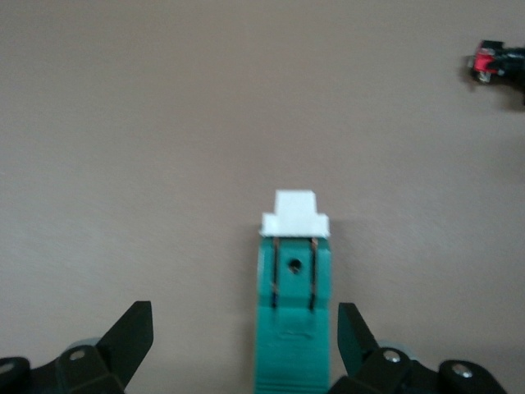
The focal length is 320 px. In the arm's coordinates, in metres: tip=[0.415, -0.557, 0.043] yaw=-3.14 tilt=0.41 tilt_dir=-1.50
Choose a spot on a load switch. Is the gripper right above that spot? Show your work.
Load switch: pixel (294, 329)
Going straight down, the gripper lands at: (253, 317)
Offset right in the picture ≈ 0.026 m
Offset up in the picture ≈ -0.006 m
Picture right, in the arm's axes = (cos(yaw), sin(yaw)) = (cos(-3.14), sin(-3.14)) = (-1.000, -0.002)
Picture up, in the arm's axes = (-sin(yaw), cos(yaw)) = (0.002, -1.000)
Move = offset right × picture right + offset up × picture up = 0.026 × (-1.000, -0.002) + (-0.006) × (0.002, -1.000) = (-0.026, 0.006) m
Target = tip + move = (0.415, -0.557) + (-0.026, 0.006) = (0.389, -0.551) m
Distance to move = √((-0.026)² + 0.006²) = 0.027 m
Lined up (within 0.02 m)? 0.027 ≥ 0.02, so no
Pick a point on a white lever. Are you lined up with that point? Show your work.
White lever: pixel (295, 216)
Going straight down, the gripper lands at: (253, 317)
Offset right in the picture ≈ 0.029 m
Offset up in the picture ≈ 0.057 m
Picture right, in the arm's axes = (cos(yaw), sin(yaw)) = (cos(-3.14), sin(-3.14)) = (-1.000, -0.002)
Picture up, in the arm's axes = (-sin(yaw), cos(yaw)) = (0.002, -1.000)
Move = offset right × picture right + offset up × picture up = 0.029 × (-1.000, -0.002) + 0.057 × (0.002, -1.000) = (-0.029, -0.057) m
Target = tip + move = (0.415, -0.557) + (-0.029, -0.057) = (0.386, -0.614) m
Distance to move = √((-0.029)² + (-0.057)²) = 0.064 m
Lined up (within 0.02 m)? 0.064 ≥ 0.02, so no
